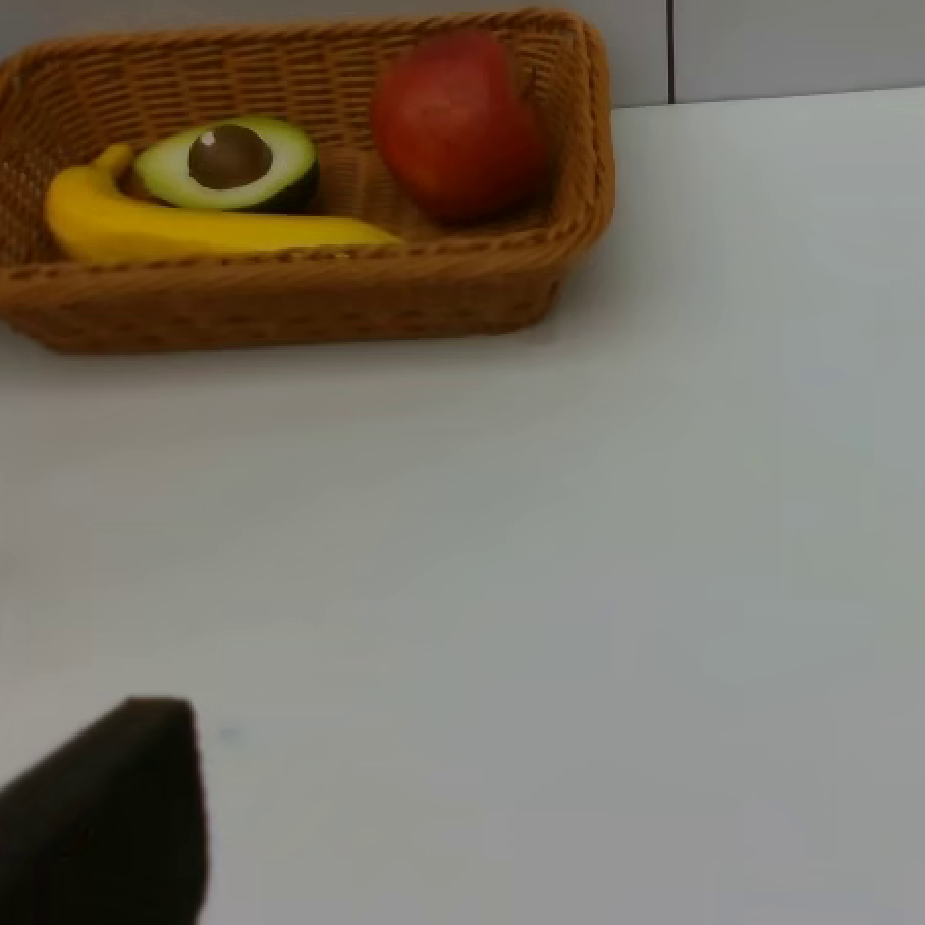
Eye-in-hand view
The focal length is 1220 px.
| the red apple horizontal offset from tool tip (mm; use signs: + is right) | -69 |
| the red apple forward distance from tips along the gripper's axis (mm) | 444 |
